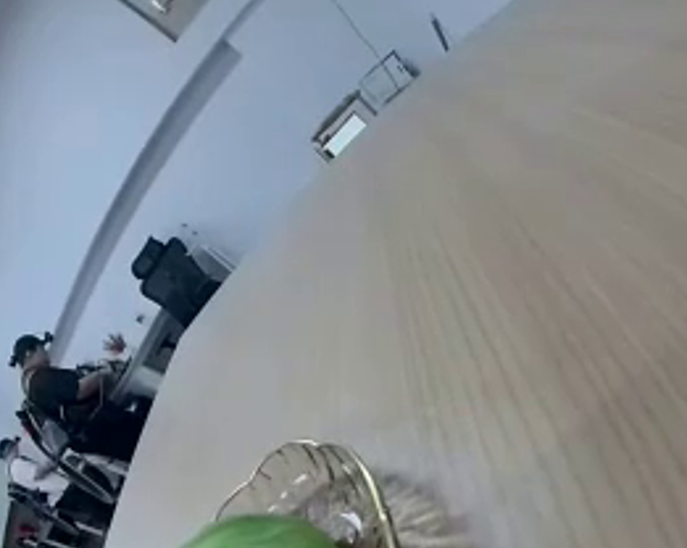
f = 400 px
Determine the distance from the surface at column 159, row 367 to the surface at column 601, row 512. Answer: 10.4 feet.
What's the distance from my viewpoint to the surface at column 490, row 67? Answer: 1.3 feet.
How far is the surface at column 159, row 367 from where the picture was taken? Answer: 9.3 feet.
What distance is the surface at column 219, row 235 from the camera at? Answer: 10.1 feet.
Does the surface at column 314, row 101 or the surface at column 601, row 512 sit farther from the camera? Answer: The surface at column 314, row 101.
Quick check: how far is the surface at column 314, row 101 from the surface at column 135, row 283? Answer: 6.4 feet.
